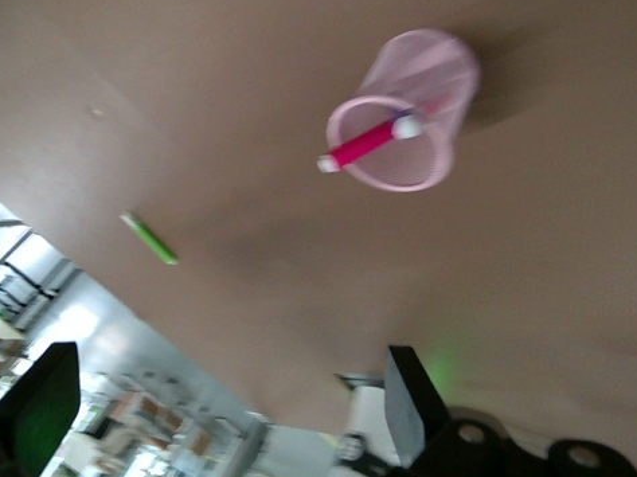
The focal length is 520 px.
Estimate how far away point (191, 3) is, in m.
0.515
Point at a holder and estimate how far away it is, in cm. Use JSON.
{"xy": [428, 100], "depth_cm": 35.5}
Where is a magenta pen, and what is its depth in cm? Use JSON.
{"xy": [367, 144], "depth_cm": 39.1}
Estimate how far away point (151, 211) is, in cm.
89.1
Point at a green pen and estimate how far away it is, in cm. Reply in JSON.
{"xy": [149, 238], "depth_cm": 95.1}
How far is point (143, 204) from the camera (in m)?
0.889
